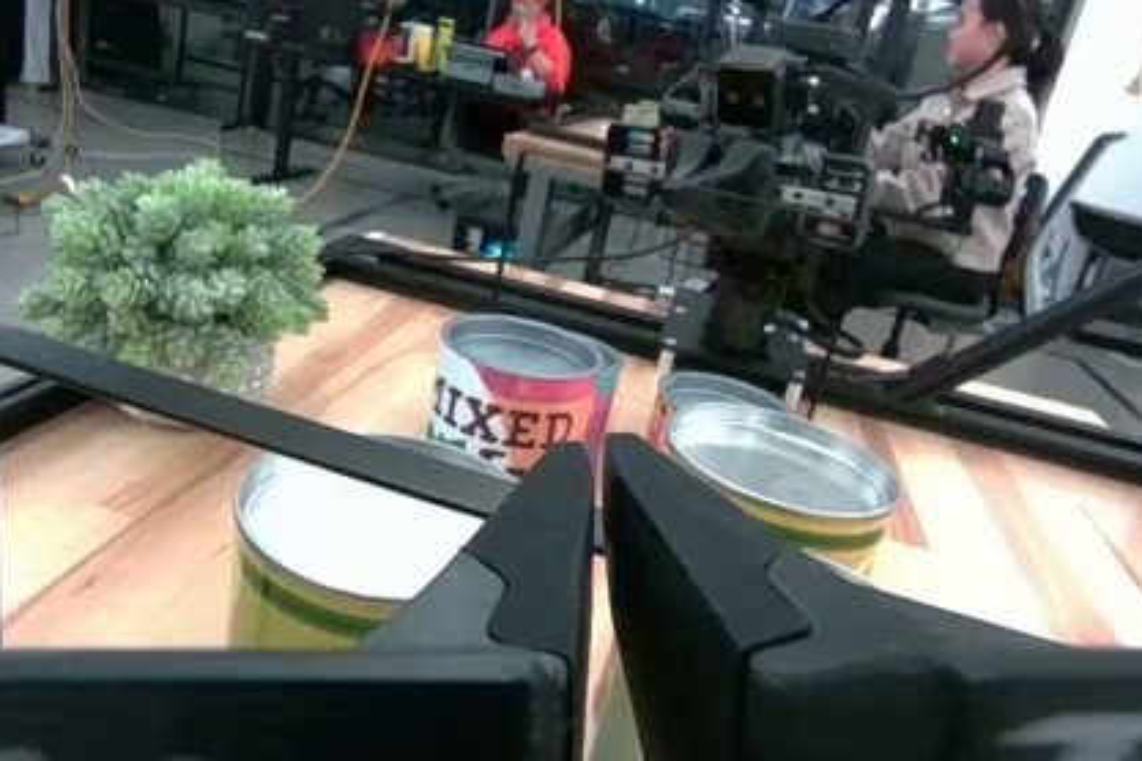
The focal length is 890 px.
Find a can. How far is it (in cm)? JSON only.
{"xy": [516, 381], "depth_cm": 26.0}
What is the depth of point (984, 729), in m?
0.036
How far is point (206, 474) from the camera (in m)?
0.461
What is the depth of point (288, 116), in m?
4.237
